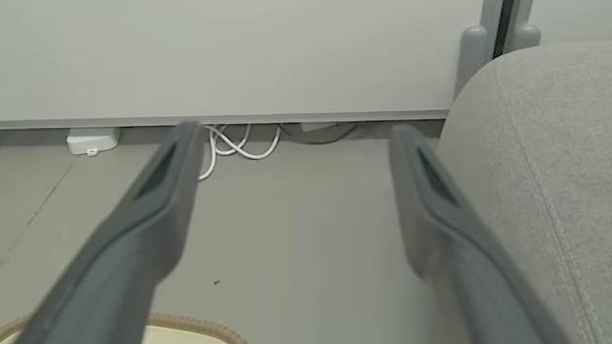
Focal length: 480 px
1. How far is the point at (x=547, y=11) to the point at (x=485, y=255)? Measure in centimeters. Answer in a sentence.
That's roughly 76.0 cm.
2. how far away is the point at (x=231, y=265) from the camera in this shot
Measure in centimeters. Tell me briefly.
Somewhere near 71.9 cm.
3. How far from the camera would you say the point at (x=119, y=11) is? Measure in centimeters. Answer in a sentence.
The depth is 73.0 cm.
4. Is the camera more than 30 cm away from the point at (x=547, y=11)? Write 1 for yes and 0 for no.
1
